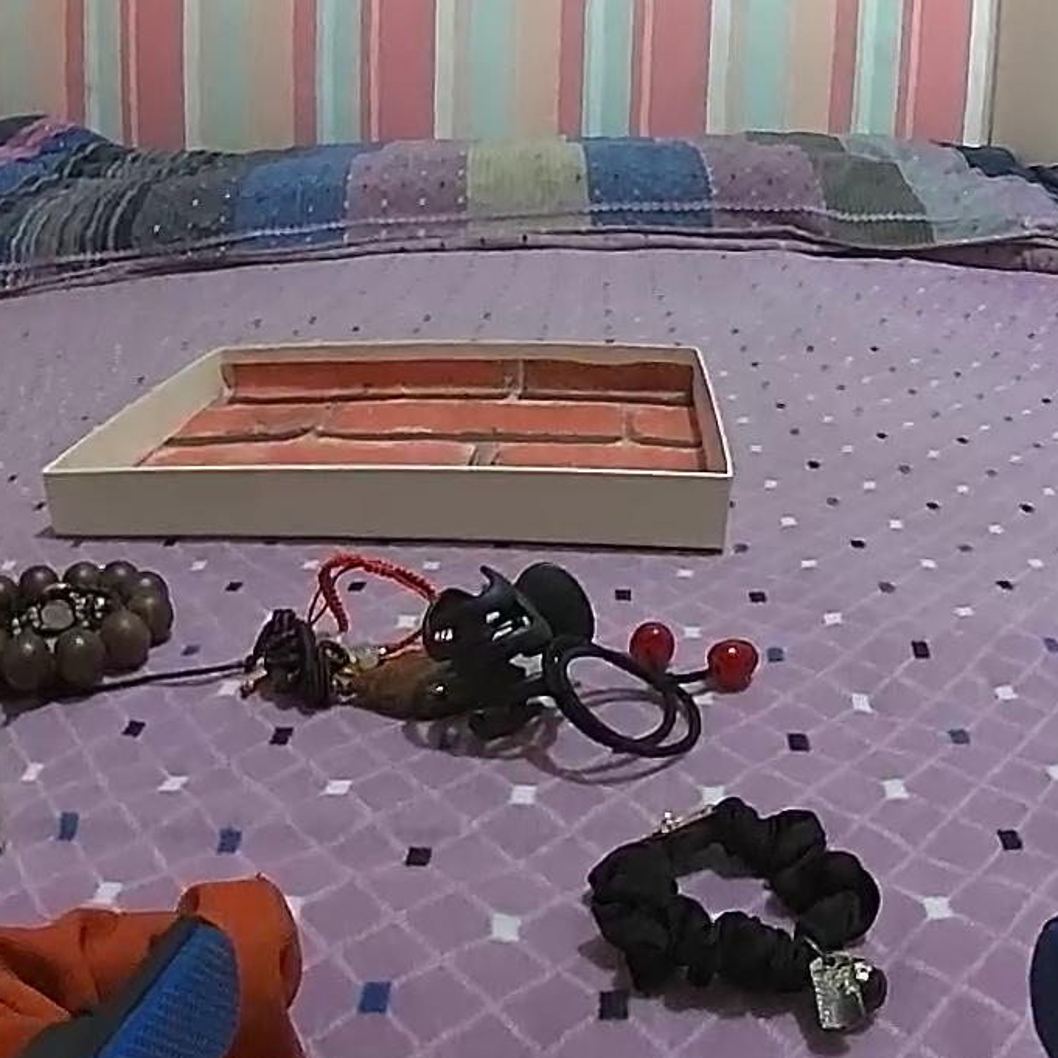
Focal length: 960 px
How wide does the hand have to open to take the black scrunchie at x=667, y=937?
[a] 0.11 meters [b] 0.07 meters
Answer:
b
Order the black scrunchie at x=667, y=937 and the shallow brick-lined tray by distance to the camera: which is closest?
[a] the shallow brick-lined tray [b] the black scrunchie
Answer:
b
